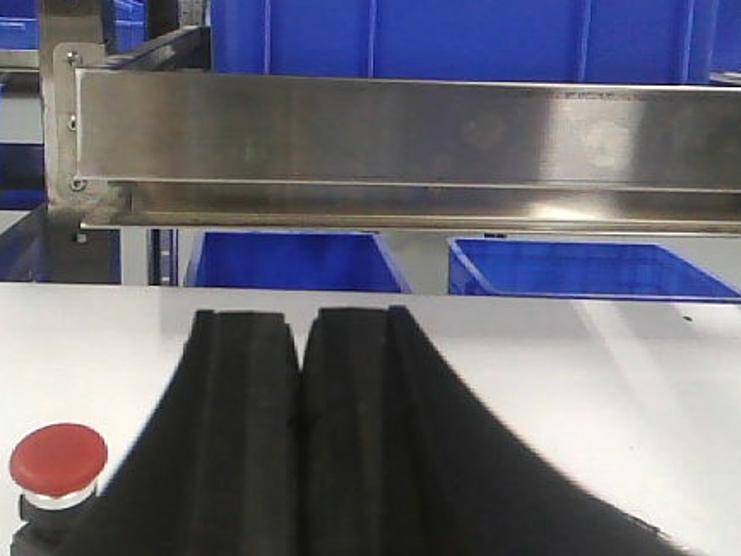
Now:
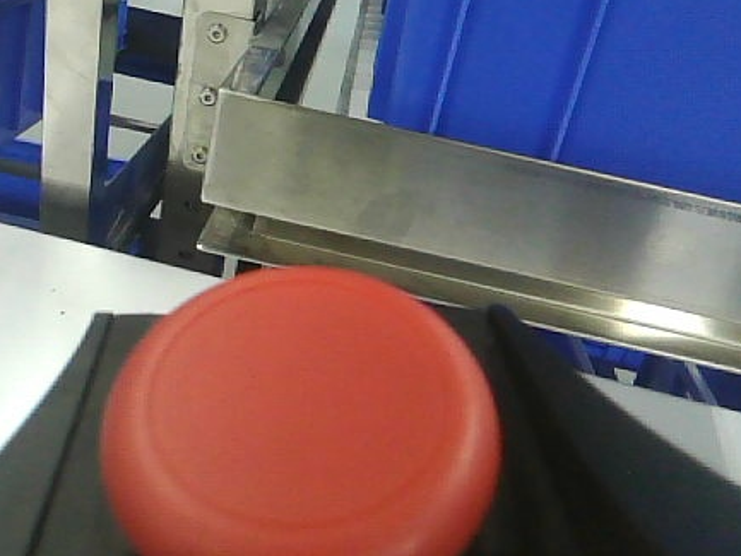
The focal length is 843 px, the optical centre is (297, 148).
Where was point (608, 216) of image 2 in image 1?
[427, 116]
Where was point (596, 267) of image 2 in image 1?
[430, 164]
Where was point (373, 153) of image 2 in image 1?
[221, 100]
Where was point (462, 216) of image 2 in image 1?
[309, 142]
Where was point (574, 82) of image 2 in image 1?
[372, 8]
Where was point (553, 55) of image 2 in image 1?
out of view
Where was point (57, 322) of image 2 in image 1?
out of view
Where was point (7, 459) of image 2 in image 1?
on the gripper
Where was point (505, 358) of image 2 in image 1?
on the gripper
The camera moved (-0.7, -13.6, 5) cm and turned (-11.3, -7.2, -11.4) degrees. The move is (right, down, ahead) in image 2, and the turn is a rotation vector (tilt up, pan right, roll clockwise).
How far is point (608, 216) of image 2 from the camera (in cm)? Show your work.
Same point in image 1: (427, 116)
Lens distortion: small
With the camera's turn undone = (427, 116) rotated by (11.3, 7.2, 11.4) degrees = (564, -17)
Parallax in y = -17 - 216 = -233 px
Pixels from centre = -17 - 148 = -165 px
Depth = (focal length * move down - pixels from centre * move ahead) / parallax = (843 * (-13.6) - (-165) * 5) / (-233) = (-11464.8 - (-825)) / (-233) = -10639.8 / (-233) = 45.7 cm
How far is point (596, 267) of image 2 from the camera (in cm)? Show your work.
Same point in image 1: (430, 164)
Lens distortion: small
With the camera's turn undone = (430, 164) rotated by (11.3, 7.2, 11.4) degrees = (554, 33)
Parallax in y = 33 - 267 = -234 px
Pixels from centre = 33 - 148 = -115 px
Depth = (focal length * move down - pixels from centre * move ahead) / parallax = (843 * (-13.6) - (-115) * 5) / (-234) = (-11464.8 - (-575)) / (-234) = -10889.8 / (-234) = 46.5 cm
